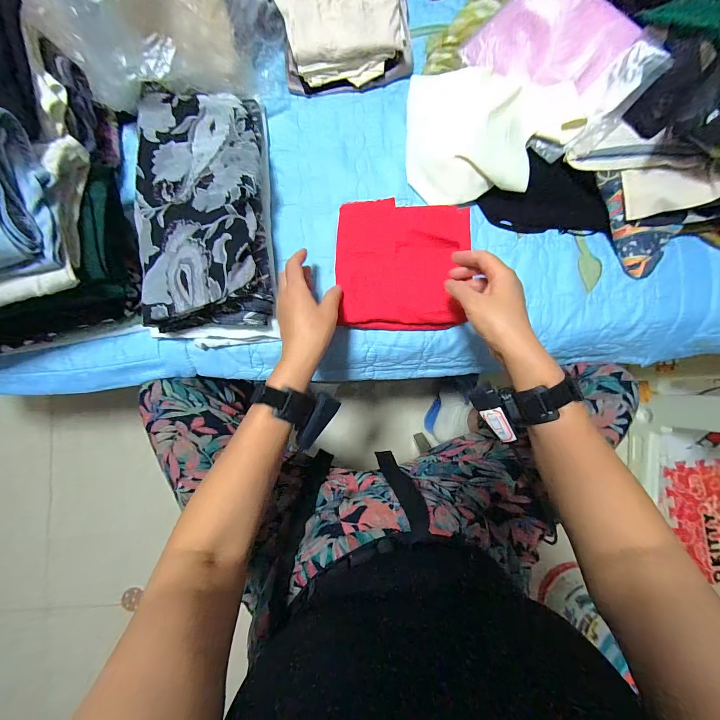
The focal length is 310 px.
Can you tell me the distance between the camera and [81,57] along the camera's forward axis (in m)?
0.39

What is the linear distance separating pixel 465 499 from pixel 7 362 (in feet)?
2.29

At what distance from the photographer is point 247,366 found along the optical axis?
49.4 cm

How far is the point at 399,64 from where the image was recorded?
0.49m

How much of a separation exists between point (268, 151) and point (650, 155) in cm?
53.2

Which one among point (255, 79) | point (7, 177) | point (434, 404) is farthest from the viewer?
point (434, 404)

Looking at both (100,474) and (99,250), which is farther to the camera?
(100,474)

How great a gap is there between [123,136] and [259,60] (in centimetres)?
24.4

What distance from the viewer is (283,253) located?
0.47 meters

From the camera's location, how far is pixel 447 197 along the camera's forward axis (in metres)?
0.47

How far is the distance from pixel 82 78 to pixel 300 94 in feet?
0.99

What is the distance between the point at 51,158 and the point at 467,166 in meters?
0.52

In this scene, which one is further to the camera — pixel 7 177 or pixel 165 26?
pixel 165 26

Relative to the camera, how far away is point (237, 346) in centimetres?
46.9

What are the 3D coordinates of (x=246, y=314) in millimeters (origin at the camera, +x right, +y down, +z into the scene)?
(-154, -61, 424)

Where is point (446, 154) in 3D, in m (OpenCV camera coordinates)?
(0.123, -0.294, 0.450)

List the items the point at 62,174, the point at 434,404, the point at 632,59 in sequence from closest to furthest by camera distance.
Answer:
the point at 62,174 < the point at 632,59 < the point at 434,404

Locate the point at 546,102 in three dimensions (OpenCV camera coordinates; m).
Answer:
(0.256, -0.352, 0.431)

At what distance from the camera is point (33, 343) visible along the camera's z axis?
44.9 centimetres

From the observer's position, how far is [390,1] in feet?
1.49

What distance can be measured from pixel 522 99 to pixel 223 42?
41.7 centimetres

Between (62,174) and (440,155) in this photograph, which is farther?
(440,155)

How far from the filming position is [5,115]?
0.33m
